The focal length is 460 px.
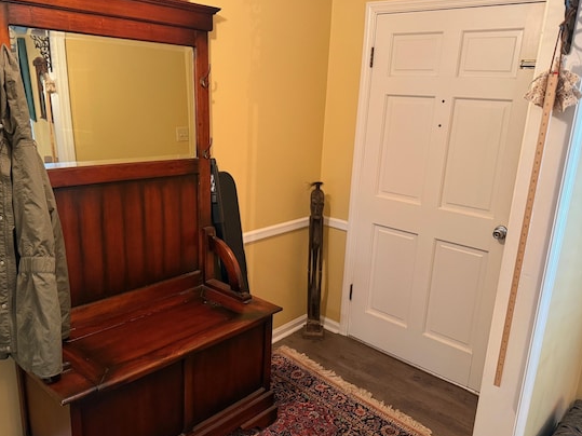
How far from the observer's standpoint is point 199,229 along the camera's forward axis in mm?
2182

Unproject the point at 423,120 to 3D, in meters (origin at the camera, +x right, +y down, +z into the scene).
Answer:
(0.73, -0.54, 2.60)

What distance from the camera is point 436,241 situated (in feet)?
8.70

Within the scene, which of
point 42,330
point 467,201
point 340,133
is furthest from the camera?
point 340,133

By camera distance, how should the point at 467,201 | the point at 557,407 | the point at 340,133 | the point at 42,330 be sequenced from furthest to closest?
the point at 340,133
the point at 467,201
the point at 557,407
the point at 42,330

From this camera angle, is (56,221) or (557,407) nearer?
(56,221)

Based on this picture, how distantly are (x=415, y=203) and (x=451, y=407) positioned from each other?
1.11 m

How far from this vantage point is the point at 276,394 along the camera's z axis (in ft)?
8.11

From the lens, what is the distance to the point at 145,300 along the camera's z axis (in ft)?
6.59

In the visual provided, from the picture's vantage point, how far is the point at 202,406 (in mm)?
1915

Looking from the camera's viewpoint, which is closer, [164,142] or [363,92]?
[164,142]

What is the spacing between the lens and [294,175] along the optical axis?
114 inches

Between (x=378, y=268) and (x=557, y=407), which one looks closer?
(x=557, y=407)

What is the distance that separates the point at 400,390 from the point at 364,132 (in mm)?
1501

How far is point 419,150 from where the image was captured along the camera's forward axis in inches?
104

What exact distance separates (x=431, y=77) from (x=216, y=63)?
115cm

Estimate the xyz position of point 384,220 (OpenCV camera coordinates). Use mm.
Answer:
(567, 16, 2835)

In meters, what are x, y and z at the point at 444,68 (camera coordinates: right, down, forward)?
(0.81, -0.79, 2.48)

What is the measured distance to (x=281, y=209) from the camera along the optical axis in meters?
2.86

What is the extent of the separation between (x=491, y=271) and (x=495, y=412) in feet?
3.58

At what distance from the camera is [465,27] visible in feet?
7.78

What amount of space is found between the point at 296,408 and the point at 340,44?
210cm

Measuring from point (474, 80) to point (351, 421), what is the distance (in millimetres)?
1816
